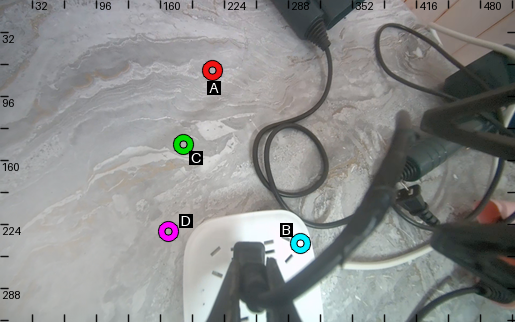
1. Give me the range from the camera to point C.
16.4 centimeters
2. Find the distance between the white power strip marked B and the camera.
13.8 centimeters
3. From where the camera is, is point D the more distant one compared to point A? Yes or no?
No
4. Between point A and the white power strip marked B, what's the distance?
17.6 centimeters
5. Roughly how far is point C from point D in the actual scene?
7.0 centimeters
